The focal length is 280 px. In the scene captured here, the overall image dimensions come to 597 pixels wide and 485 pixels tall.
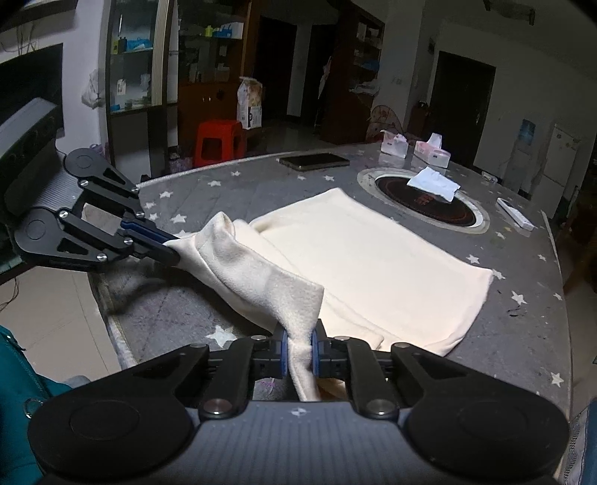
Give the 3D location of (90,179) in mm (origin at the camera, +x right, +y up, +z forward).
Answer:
(-187, 71, 189)

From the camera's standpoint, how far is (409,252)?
13.26 inches

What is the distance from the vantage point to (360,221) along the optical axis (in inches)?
15.17

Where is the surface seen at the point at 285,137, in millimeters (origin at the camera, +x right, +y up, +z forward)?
(-192, 1742, 3751)

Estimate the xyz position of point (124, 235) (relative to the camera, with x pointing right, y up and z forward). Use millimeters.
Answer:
(-142, 18, 193)

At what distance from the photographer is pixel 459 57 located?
10.419 feet

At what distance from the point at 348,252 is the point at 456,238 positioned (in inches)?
8.78

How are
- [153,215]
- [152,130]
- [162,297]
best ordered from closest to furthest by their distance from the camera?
[162,297] < [153,215] < [152,130]

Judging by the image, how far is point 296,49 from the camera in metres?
4.051

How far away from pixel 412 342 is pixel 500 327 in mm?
135

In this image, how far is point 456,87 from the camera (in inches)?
137.63

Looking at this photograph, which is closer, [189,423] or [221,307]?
[189,423]

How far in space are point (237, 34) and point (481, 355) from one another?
8.974 feet

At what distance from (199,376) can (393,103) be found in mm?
4565

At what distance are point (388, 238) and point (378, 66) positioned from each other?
4458 millimetres

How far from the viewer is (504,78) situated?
2.847 m

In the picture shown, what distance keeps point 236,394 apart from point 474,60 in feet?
17.628

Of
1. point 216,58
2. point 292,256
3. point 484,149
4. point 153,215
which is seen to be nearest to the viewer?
point 292,256

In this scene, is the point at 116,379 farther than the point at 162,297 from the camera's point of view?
No

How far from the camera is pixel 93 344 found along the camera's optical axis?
2.944 feet

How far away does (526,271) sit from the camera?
354 mm

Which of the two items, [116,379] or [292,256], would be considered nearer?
[116,379]

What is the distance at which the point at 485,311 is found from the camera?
0.877ft
